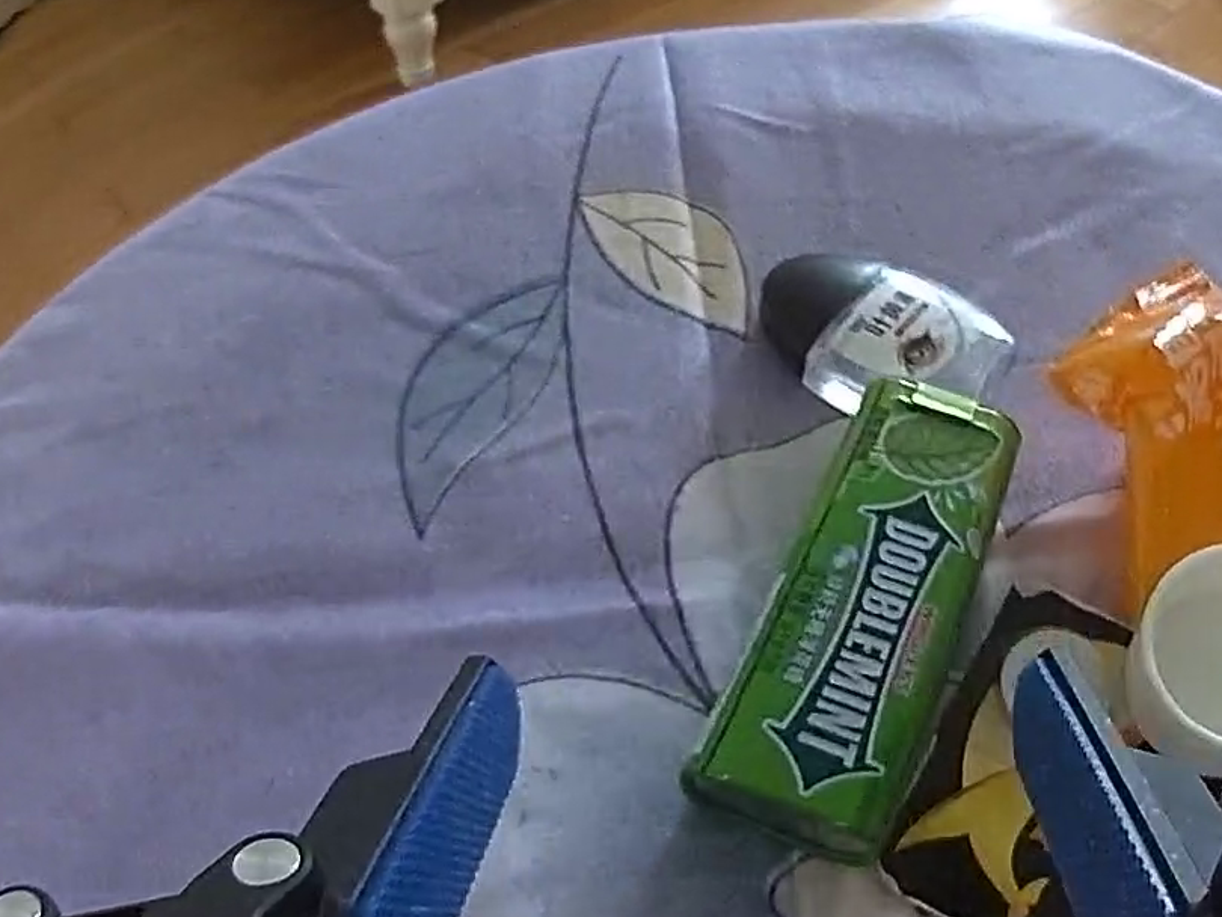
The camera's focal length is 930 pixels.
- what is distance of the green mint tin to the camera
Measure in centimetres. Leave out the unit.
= 14.1
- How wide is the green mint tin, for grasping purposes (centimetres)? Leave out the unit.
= 3.1
